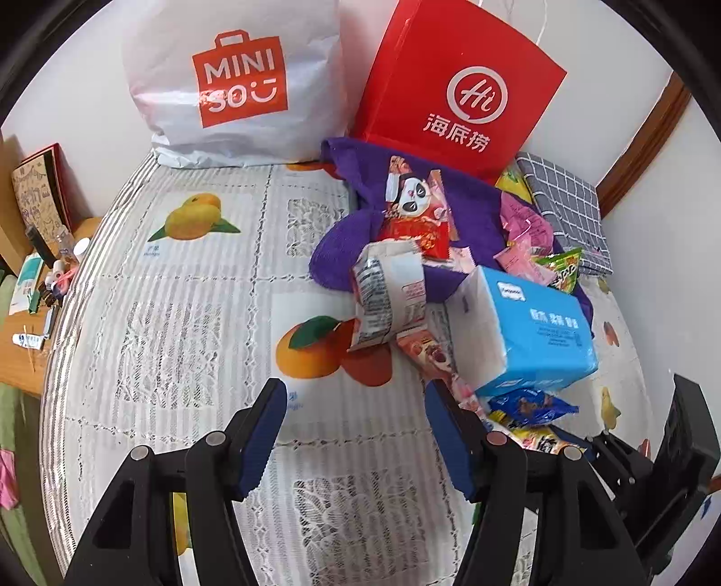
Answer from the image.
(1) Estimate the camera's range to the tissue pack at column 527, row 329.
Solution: roughly 174 mm
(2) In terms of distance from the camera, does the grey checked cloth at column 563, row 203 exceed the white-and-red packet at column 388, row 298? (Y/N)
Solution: Y
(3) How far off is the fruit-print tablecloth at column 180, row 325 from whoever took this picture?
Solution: roughly 166 mm
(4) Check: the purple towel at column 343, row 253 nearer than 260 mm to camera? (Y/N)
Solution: Y
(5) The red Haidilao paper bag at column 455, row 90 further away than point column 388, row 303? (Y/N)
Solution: Y
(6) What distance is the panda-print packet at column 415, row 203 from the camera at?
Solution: roughly 244 mm
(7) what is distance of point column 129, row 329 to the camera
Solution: roughly 150 mm
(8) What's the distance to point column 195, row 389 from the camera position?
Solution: roughly 148 mm
